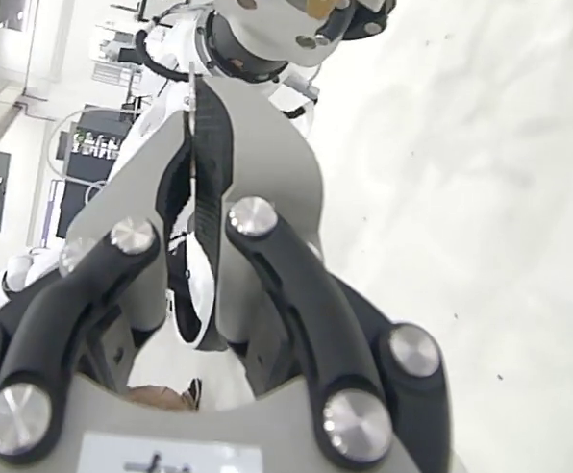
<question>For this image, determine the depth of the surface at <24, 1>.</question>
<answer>504 cm.</answer>
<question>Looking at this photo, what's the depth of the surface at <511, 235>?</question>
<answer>33 cm.</answer>
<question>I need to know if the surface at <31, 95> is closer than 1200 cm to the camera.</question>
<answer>Yes.</answer>
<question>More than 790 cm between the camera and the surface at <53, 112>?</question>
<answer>No.</answer>
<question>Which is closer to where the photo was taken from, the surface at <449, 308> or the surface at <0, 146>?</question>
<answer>The surface at <449, 308>.</answer>
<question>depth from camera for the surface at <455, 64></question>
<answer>38 cm.</answer>
